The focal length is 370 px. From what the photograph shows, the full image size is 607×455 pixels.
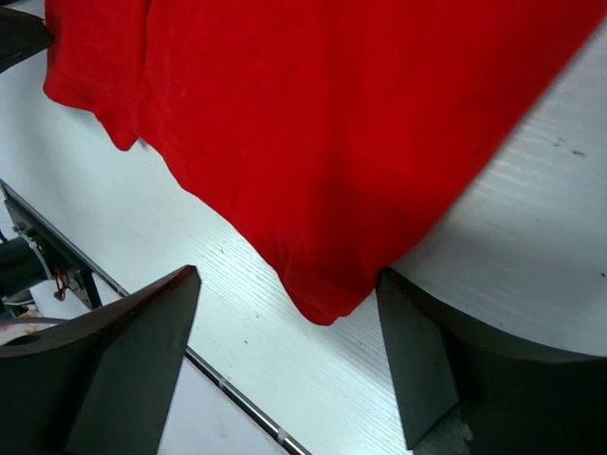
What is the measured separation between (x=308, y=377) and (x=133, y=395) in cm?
14.2

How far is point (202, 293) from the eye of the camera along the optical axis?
25.7 cm

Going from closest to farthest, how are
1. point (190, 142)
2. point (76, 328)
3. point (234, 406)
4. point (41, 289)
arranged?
point (76, 328)
point (190, 142)
point (234, 406)
point (41, 289)

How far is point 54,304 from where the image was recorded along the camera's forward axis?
580mm

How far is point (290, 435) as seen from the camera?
269mm

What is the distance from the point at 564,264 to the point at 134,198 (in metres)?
0.252

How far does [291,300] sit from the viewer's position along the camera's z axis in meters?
0.178

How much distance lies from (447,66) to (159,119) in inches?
5.71

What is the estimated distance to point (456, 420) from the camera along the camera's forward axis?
0.074 meters

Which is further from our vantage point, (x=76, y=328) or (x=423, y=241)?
(x=423, y=241)

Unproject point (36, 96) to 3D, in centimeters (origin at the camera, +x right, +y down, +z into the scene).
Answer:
(-21.3, -10.9, 29.3)

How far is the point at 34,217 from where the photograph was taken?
45.7cm

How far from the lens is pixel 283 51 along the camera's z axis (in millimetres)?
129

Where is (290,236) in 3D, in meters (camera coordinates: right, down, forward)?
(-0.006, 0.001, 0.165)

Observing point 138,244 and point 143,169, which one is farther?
point 138,244

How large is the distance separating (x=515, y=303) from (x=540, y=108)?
0.202 feet

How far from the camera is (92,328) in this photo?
0.082 m
